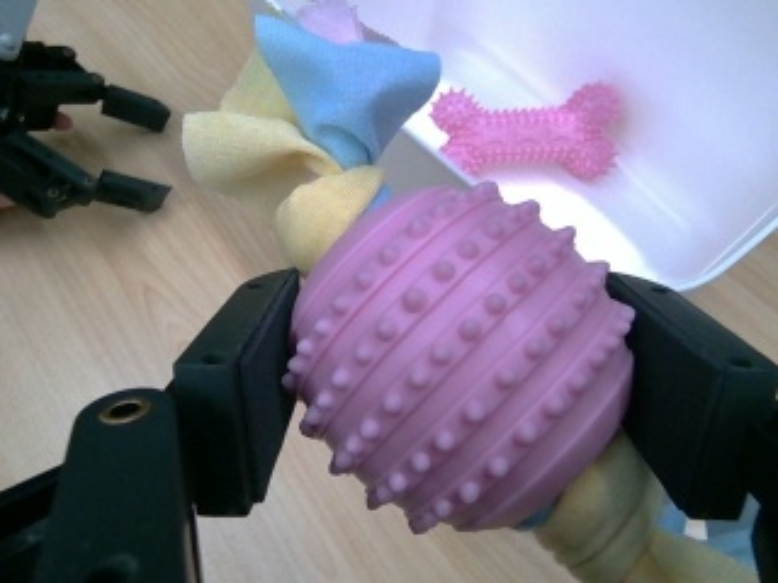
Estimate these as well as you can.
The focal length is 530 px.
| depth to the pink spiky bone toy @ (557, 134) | 31.9 cm |
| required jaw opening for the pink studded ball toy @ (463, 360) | 5.0 cm |
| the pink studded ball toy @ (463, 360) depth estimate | 7.4 cm |
